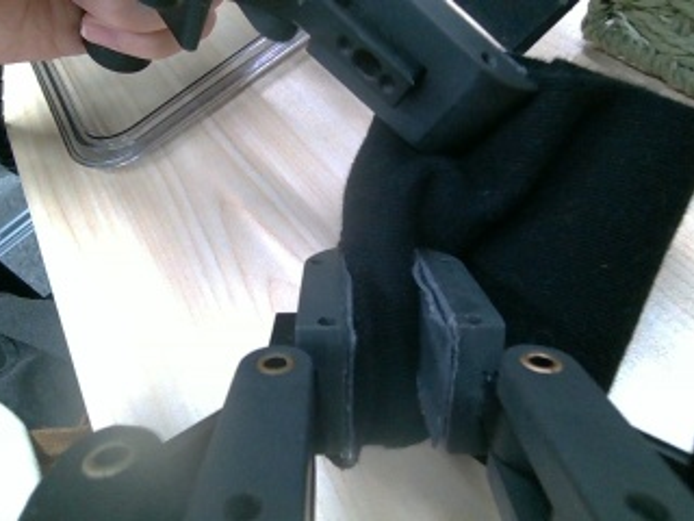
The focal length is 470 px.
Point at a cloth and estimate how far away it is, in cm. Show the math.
Position in the image: (554, 207)
Opposite edges: (346, 196), (635, 321)
Size in pixels = sqrt((635 - 346)^2 + (321 - 196)^2) = 315 px
Real size ≈ 5.9 cm
Depth = focal length * real size / size in pixels = 470 * 5.9 / 315 = 8.8 cm
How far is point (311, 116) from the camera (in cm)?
17.9
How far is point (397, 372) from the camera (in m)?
0.088
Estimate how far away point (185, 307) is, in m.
0.155
